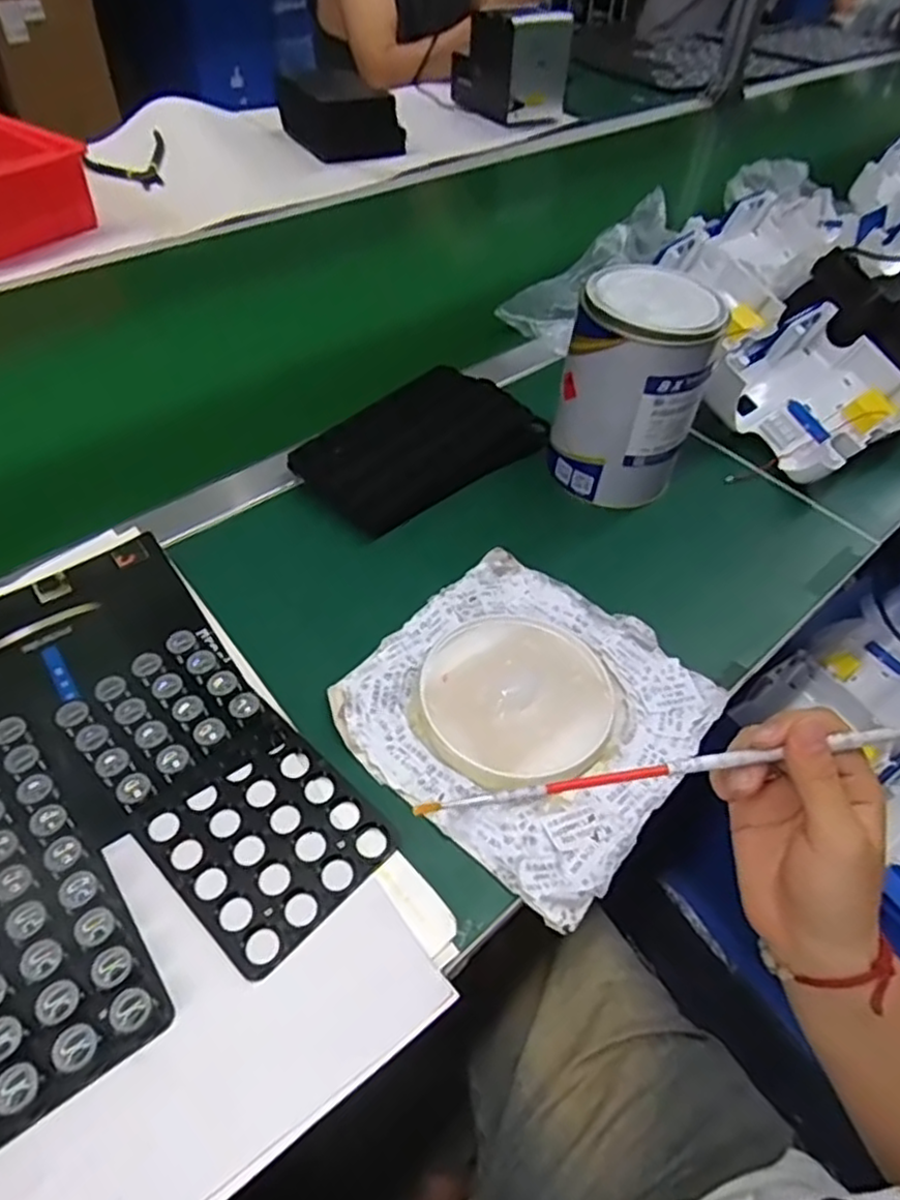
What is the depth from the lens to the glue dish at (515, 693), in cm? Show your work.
Edges: (410, 705), (619, 705)
True span across the line of sight ≈ 13.0 cm
Span in the image = 619 - 410 = 209 px
Focal length ≈ 720 px
Depth = focal length × true span / span in the image = 720 × 13.0 / 209 = 44.8 cm
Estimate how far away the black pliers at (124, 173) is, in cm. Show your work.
Edges: (83, 159), (164, 159)
True span across the line of sight ≈ 11.0 cm
Span in the image = 164 - 83 = 81 px
Depth = focal length × true span / span in the image = 720 × 11.0 / 81 = 97.8 cm
